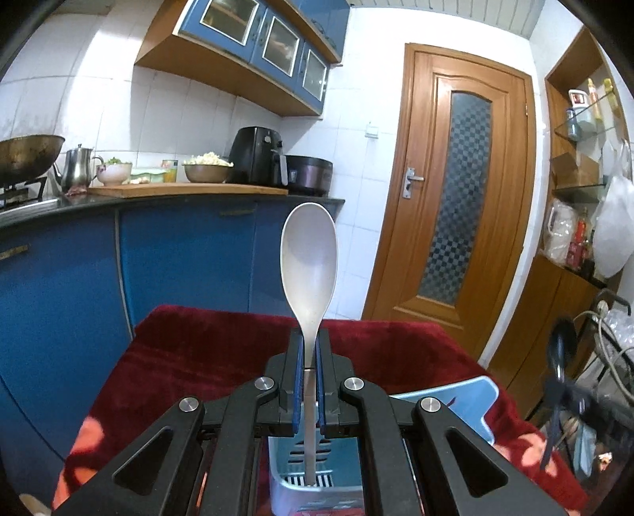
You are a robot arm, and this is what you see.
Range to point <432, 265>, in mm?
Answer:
1303mm.
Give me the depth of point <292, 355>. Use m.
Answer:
0.097m.
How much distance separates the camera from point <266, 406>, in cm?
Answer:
7.2cm.
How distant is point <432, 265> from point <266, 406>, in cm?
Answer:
142.5cm.
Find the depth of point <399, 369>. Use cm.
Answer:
33.1cm.
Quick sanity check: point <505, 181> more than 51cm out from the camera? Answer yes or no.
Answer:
Yes.
